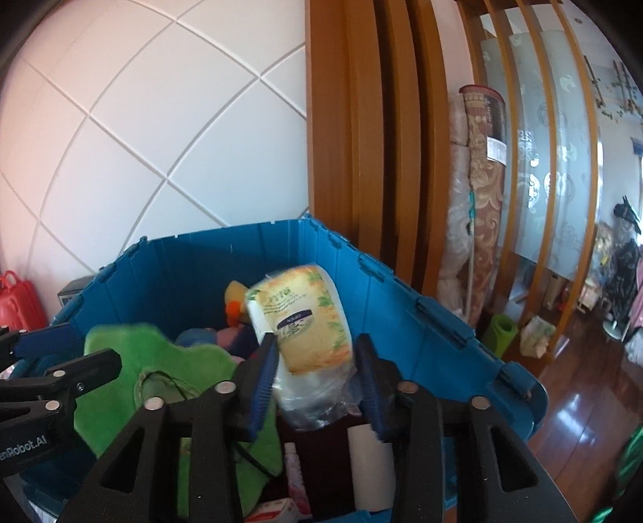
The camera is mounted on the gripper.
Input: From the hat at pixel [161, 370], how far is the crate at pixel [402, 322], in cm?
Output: 24.1 cm
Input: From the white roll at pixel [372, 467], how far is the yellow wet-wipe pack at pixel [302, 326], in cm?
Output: 18.2 cm
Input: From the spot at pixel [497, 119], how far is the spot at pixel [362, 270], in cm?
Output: 96.8 cm
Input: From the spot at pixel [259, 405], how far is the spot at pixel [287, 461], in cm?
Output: 19.6 cm
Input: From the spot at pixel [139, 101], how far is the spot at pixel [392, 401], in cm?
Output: 88.6 cm
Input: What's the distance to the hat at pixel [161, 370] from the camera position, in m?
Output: 0.200 m
